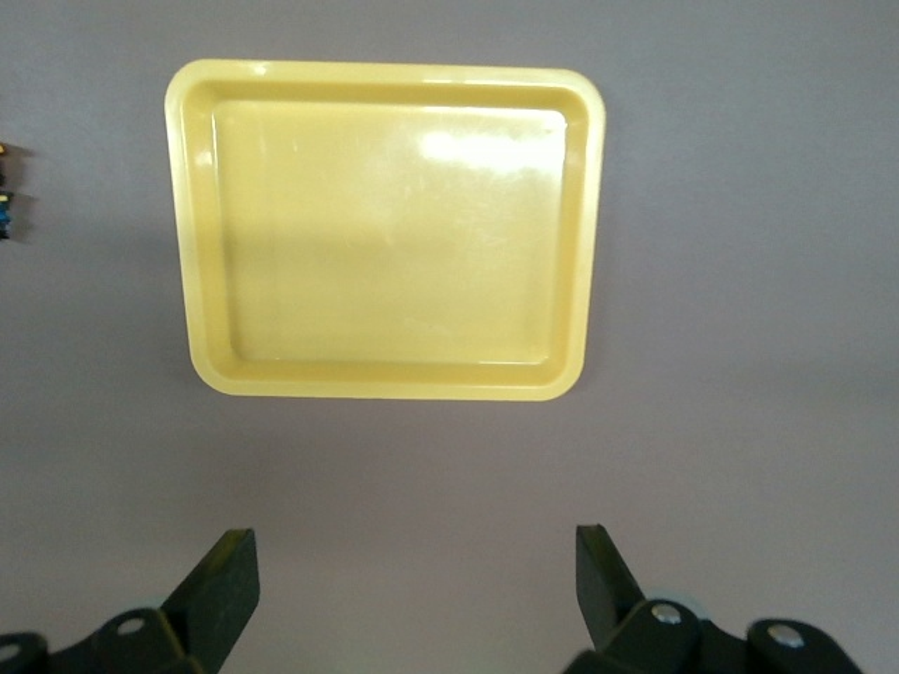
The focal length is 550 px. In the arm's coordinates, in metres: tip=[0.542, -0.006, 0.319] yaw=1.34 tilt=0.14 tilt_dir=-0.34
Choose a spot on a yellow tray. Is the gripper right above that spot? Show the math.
Yellow tray: at (388, 221)
Where the gripper would land: (441, 314)
Error right in the picture: about -0.043 m
Error up in the picture: about 0.081 m
Picture right, in the arm's axes = (cos(yaw), sin(yaw)) = (cos(1.34), sin(1.34)) = (0.229, 0.973)
Picture up, in the arm's axes = (-sin(yaw), cos(yaw)) = (-0.973, 0.229)
Move = error right * picture right + error up * picture up = -0.043 * (0.229, 0.973) + 0.081 * (-0.973, 0.229) = (-0.089, -0.023) m
Goal = tip + move = (0.542, -0.006) + (-0.089, -0.023) = (0.453, -0.029) m
Length of the move = sqrt((-0.089)^2 + (-0.023)^2) = 0.092 m
Lined up (within 0.02 m)? 0.092 >= 0.02, so no
